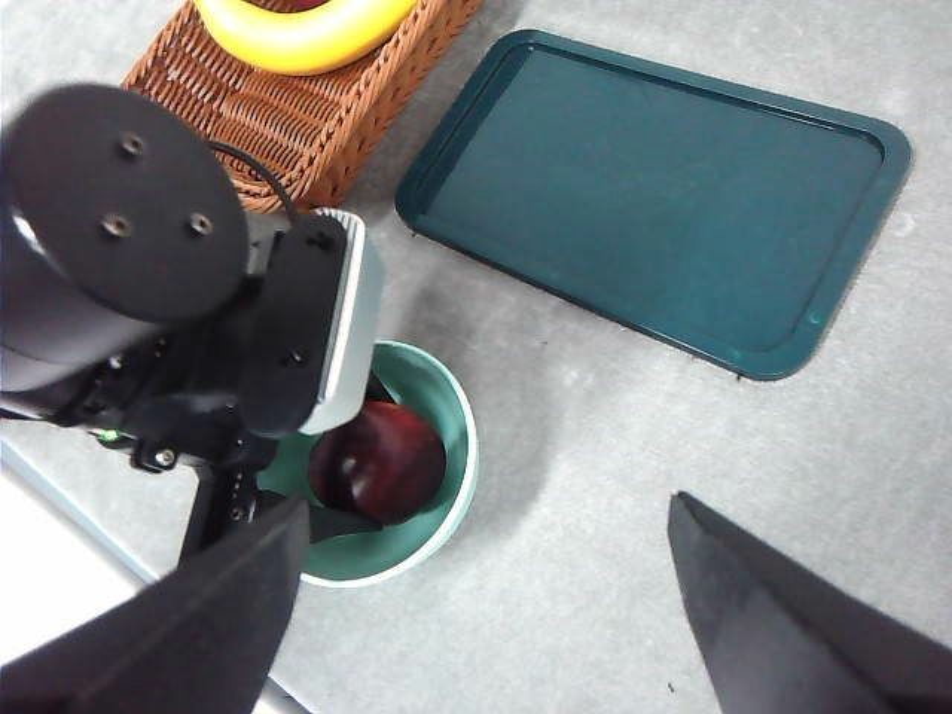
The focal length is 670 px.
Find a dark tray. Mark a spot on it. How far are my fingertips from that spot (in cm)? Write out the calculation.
Where the fingertips would meet: pixel (493, 516), depth ≈ 12.3 cm
Dark tray: pixel (655, 195), depth ≈ 38.8 cm
Forward = object depth - fingertip depth = 38.8 - 12.3 = 26.5 cm
Right of the fingertips ≈ 9.6 cm
Down from the fingertips ≈ -12.2 cm
Distance = √(forward² + right² + down²) = √(26.5² + 9.6² + (-12.2)²) = 30.7 cm
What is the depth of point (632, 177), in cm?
39.7
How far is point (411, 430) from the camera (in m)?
0.320
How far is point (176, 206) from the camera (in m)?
0.158
